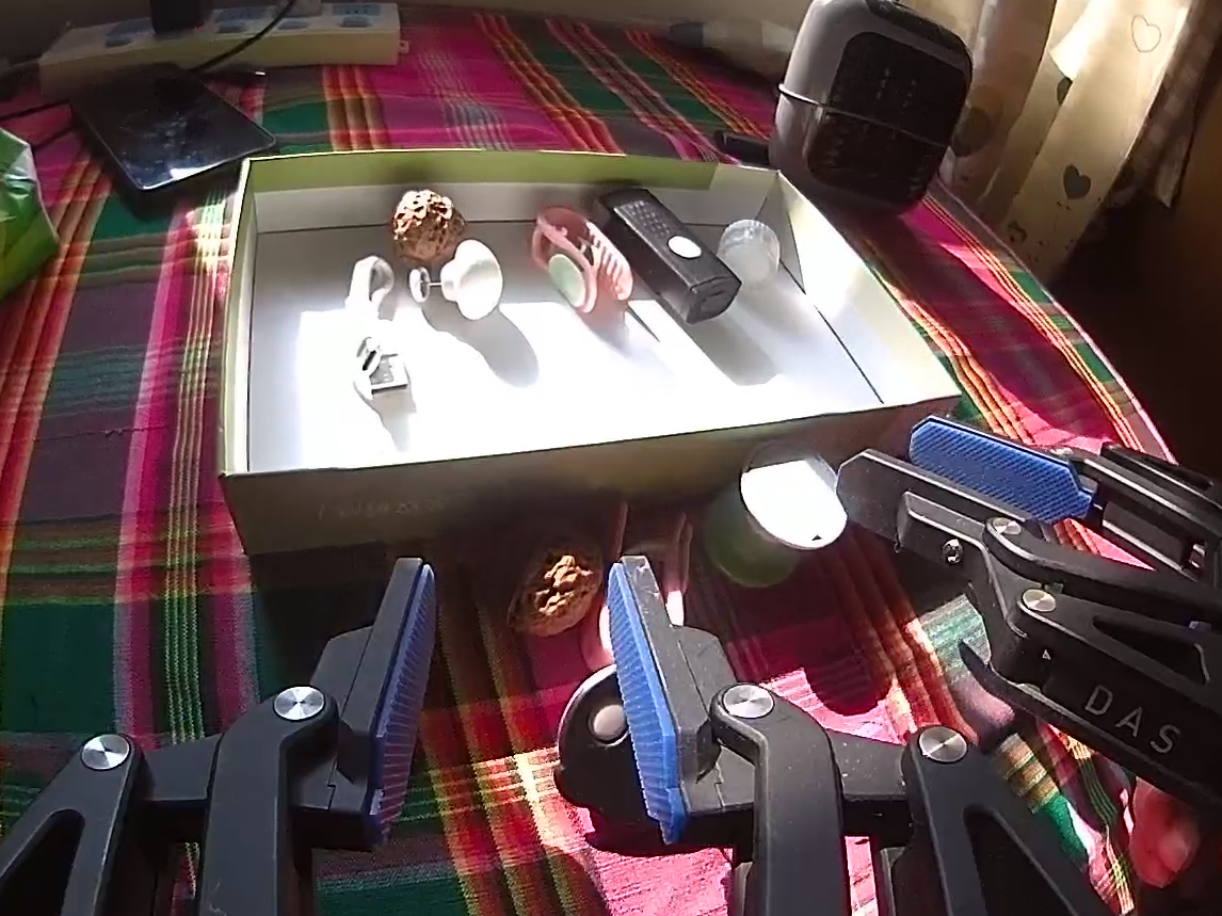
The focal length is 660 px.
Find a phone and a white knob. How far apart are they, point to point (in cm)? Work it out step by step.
Phone: at (175, 139), depth ≈ 27.3 cm
White knob: at (473, 288), depth ≈ 21.8 cm
Difference in the image plane ≈ 18.0 cm
Depth difference = 27.3 − 21.8 = 5.5 cm
Total distance = √(difference in the image plane² + depth difference²) = √(18.0² + 5.5²) = 18.8 cm
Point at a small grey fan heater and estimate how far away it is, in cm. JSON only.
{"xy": [868, 96], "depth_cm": 30.0}
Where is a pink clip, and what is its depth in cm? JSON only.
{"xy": [585, 267], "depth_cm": 23.7}
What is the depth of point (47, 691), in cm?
12.4
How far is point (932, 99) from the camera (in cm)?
29.7
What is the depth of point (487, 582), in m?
0.170
